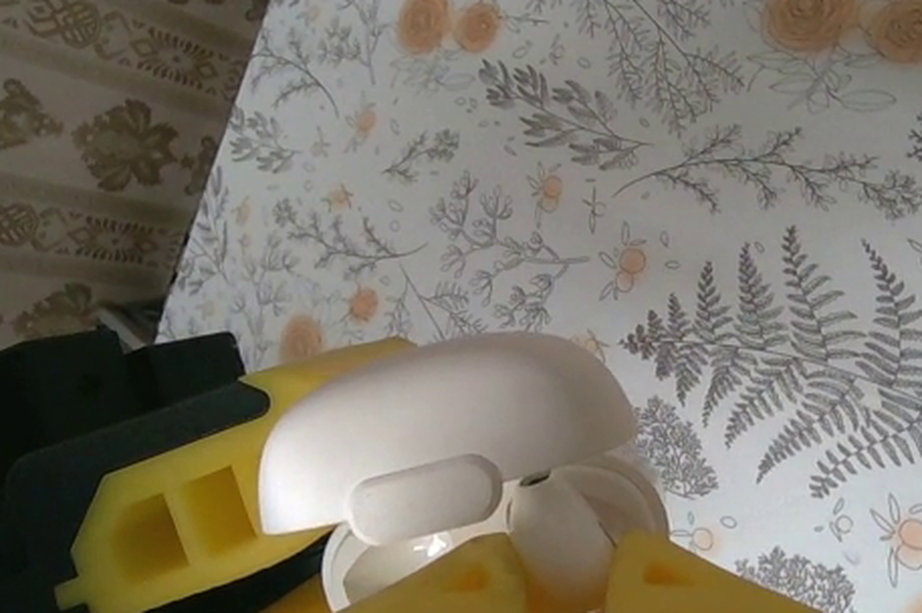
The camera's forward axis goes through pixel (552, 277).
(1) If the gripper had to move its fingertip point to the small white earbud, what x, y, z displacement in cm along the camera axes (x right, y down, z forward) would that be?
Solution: (0.2, -0.8, -0.6)
